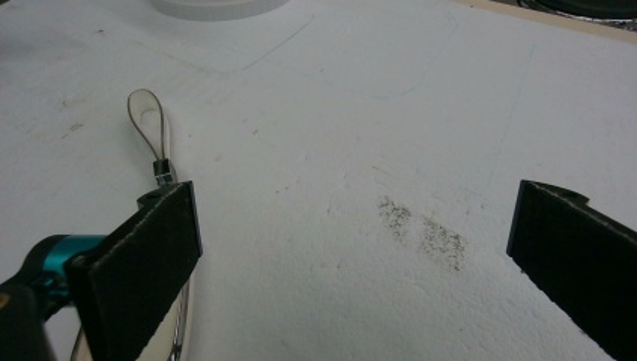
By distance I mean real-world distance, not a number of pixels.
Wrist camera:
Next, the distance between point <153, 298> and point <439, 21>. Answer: Around 14 in.
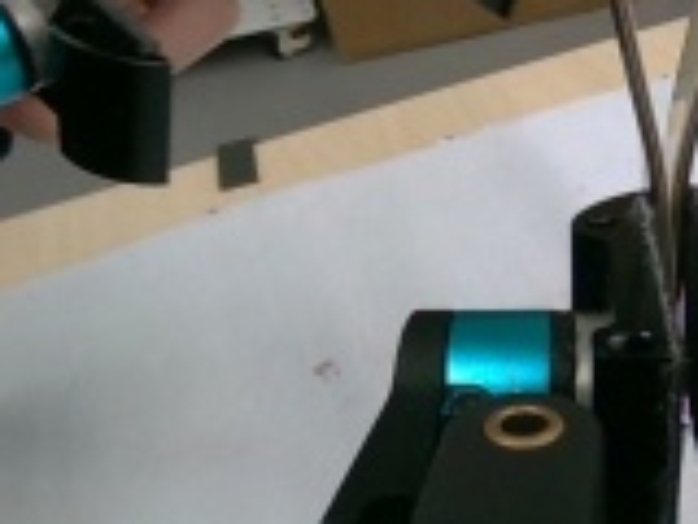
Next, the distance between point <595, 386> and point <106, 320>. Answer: Around 15 in.
